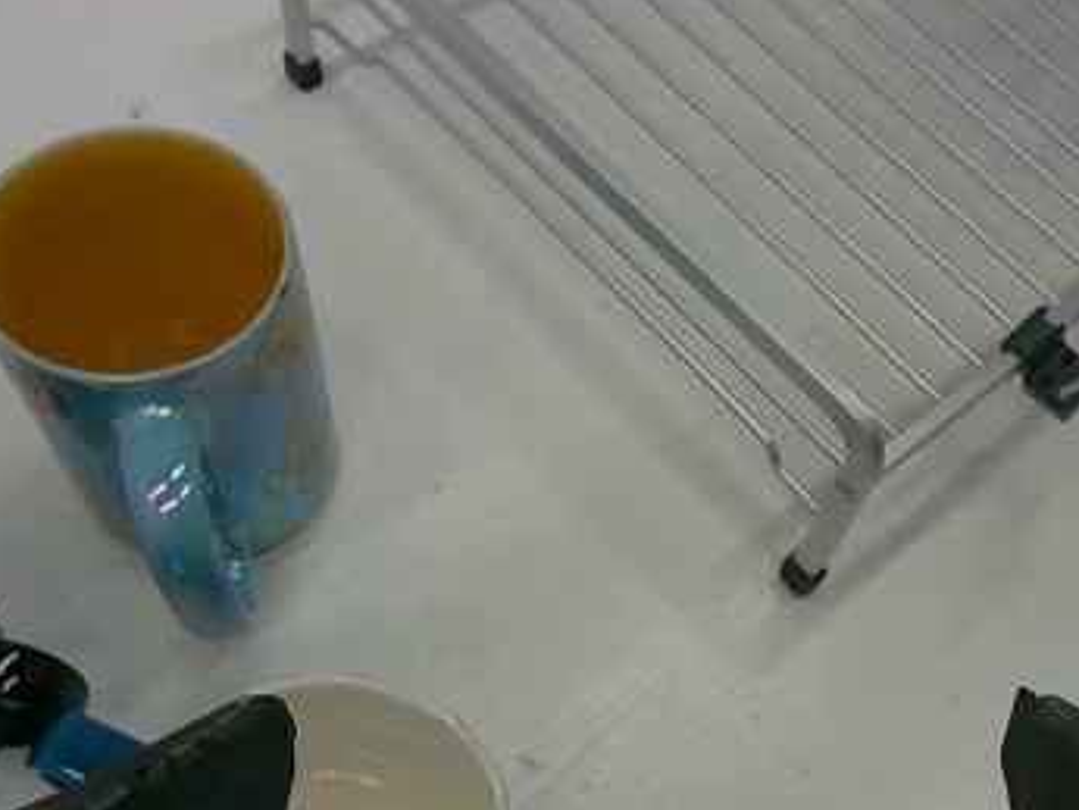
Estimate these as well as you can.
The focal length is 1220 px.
Where the light blue mug is the reference, is the dish rack seen at [877, 98] right or left of it in the photo?

right

If someone dragged the light blue mug to the dish rack seen at [877, 98], would that drag bring the object closer to the camera or farther from it?

farther

Is the light blue mug too wide to be grasped by fingers that can open only to 100 mm? Return a boolean.

false

With respect to the picture, does the dish rack seen at [877, 98] head down or up to reach the light blue mug?

down

